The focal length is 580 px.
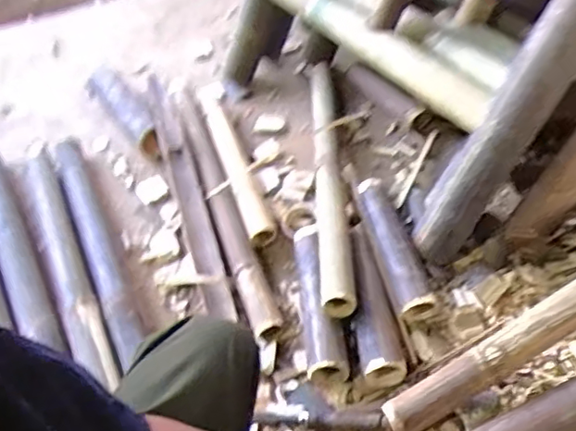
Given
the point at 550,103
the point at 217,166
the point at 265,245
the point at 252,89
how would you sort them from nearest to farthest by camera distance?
the point at 550,103, the point at 265,245, the point at 217,166, the point at 252,89

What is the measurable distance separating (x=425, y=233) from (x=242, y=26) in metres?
0.707

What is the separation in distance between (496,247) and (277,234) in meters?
0.361

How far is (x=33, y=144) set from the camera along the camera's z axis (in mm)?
1234

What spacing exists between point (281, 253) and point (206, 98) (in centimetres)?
45.0

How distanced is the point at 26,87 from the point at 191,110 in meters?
0.478

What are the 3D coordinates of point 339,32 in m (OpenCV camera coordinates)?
(0.097, -0.346, 1.088)

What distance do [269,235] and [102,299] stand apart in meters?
0.287

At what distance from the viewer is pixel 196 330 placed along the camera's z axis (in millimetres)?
652

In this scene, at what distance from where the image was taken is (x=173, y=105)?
118.7cm

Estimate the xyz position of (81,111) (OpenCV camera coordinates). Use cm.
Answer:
(-45.6, -22.9, 126.6)

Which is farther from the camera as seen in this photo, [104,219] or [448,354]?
[104,219]

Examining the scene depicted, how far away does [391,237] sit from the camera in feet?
3.063

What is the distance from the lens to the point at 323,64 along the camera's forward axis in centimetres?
126.5

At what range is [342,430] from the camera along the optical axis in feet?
2.506

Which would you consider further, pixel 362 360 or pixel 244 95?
pixel 244 95

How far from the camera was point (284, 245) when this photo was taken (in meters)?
0.992

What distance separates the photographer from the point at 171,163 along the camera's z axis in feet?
3.517

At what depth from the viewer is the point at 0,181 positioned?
1053 mm

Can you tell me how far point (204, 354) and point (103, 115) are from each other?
2.466ft

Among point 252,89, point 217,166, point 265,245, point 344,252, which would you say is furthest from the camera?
point 252,89

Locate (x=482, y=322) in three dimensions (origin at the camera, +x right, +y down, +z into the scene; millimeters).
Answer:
(289, 158, 852)

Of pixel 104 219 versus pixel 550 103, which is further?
pixel 104 219
